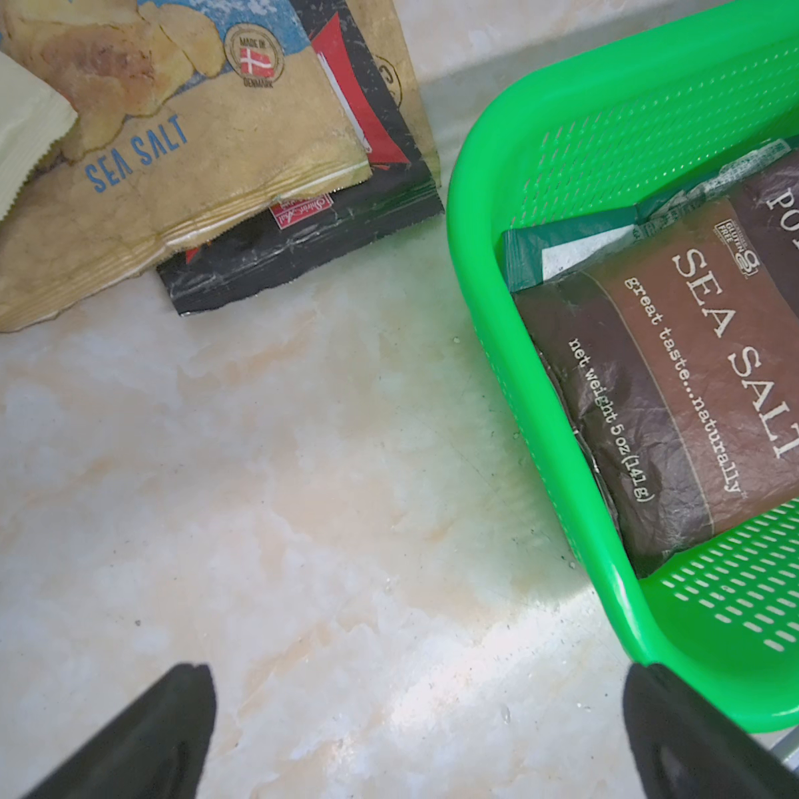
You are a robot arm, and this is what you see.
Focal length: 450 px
The green basket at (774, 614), left of the hand or right of it? Tell me briefly. Answer: The green basket? right.
How far forward until the jaws are level with the green basket in inches? Tell me briefly. Answer: About 3.4 inches along the axis.
